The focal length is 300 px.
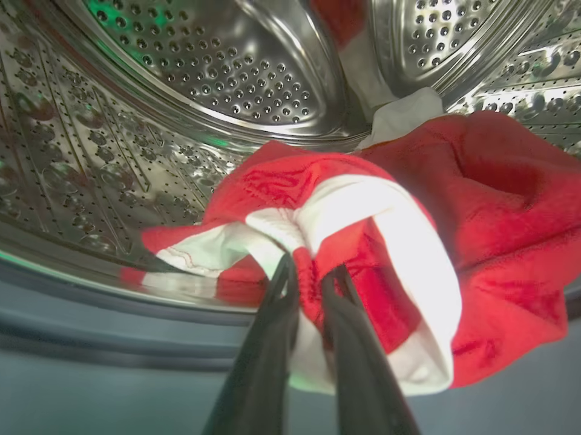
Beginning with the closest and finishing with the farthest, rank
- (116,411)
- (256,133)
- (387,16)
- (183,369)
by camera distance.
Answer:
(116,411) → (183,369) → (387,16) → (256,133)

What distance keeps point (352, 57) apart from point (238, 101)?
0.15 m

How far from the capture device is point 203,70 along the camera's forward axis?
0.35m

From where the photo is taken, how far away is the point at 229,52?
344 mm

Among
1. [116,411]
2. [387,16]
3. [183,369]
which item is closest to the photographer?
[116,411]

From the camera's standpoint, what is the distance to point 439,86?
347mm

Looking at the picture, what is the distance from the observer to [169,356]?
148mm

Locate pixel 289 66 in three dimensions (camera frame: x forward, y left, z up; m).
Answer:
(0.360, 0.000, 0.180)

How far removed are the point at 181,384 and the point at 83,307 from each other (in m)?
0.06

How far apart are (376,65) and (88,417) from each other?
397 millimetres

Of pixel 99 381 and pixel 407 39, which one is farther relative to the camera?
pixel 407 39

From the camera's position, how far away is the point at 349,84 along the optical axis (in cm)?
37.4

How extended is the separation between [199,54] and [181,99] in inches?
2.32

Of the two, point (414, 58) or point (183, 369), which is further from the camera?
point (414, 58)

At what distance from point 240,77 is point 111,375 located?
333mm

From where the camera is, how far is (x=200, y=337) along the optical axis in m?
0.16

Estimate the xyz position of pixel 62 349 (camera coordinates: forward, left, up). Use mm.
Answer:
(126, 98, -57)

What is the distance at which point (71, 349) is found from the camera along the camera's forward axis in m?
0.13

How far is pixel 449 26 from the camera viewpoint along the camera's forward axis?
1.045ft

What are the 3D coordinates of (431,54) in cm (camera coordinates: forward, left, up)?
(34.0, -16.5, 19.2)

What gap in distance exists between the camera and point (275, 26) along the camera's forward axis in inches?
12.94

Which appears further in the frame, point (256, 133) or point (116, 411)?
point (256, 133)

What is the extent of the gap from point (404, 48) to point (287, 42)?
0.14 meters
